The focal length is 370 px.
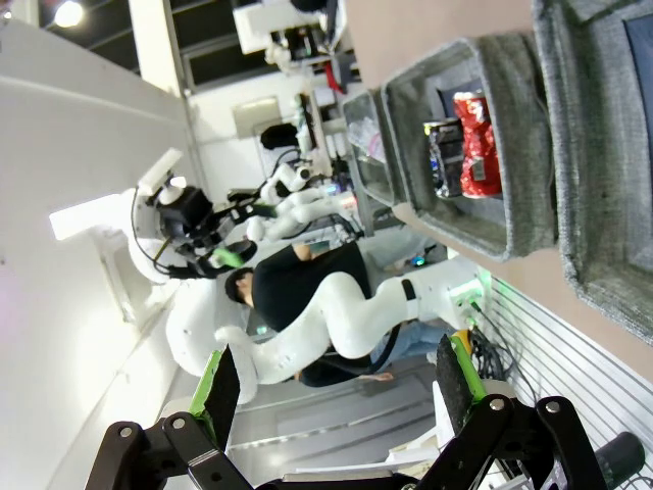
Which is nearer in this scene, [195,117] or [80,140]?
[80,140]

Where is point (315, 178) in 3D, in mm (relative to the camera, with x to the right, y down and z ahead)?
(-58, -512, 2474)

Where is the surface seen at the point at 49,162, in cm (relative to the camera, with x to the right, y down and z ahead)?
(-203.0, -67.6, 216.3)

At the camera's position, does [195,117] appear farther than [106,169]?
Yes

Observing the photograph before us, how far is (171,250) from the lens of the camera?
0.523 meters

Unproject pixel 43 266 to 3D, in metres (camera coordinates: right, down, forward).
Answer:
(-1.803, 0.080, 1.912)

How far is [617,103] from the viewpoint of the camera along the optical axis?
197 millimetres

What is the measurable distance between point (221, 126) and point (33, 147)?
4.422 m

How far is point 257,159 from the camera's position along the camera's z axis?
245.88 inches

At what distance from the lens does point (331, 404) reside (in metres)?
4.321

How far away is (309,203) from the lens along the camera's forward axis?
2573mm

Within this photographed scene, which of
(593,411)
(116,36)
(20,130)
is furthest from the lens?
(116,36)

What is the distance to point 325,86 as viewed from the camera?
603.6 cm

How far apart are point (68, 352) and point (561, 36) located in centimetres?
263.4

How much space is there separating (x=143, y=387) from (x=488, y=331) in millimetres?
2787

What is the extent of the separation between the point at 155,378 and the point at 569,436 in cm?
344.4

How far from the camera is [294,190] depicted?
8.200 feet

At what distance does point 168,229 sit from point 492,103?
440 mm

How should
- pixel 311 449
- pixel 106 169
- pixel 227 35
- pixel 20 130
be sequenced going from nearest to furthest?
pixel 20 130 < pixel 106 169 < pixel 311 449 < pixel 227 35

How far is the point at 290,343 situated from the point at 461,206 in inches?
19.08

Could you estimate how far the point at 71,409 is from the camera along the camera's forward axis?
69.22 inches

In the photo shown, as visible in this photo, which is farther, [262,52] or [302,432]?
[262,52]

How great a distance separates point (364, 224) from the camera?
239.5 cm
